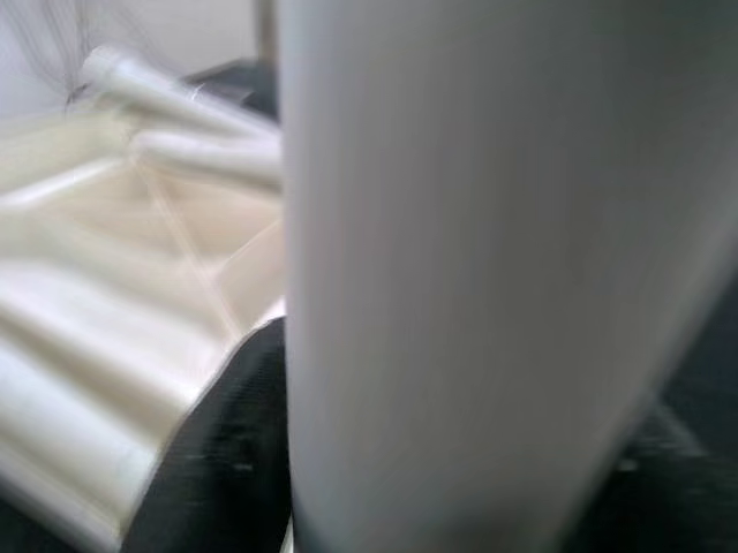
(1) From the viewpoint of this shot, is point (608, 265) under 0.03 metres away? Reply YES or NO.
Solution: NO
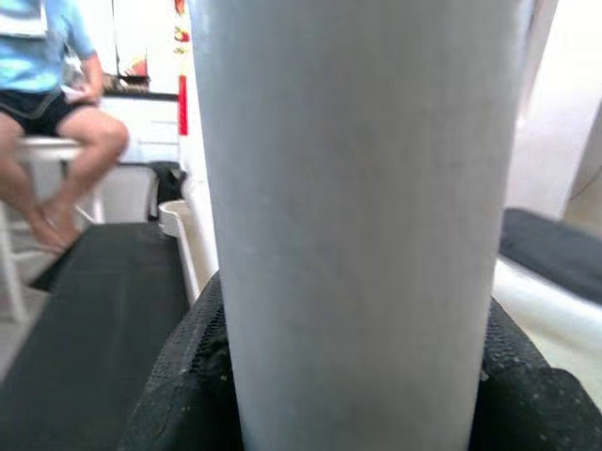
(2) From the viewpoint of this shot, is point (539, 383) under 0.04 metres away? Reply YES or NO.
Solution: NO
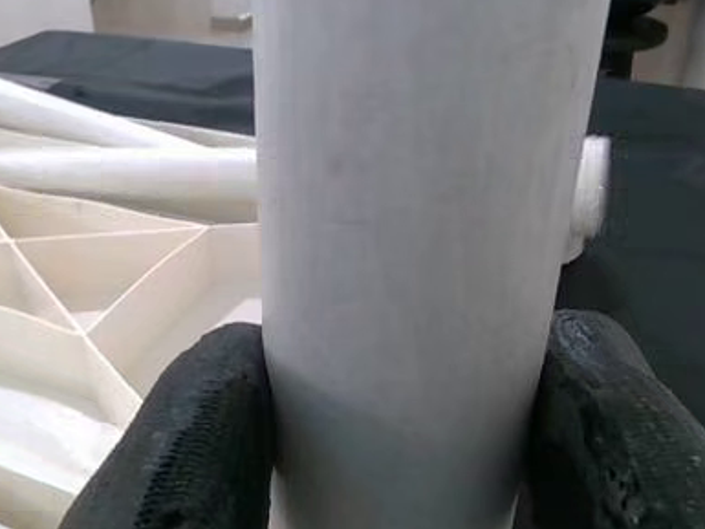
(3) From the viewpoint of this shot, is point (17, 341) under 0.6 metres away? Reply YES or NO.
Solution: YES
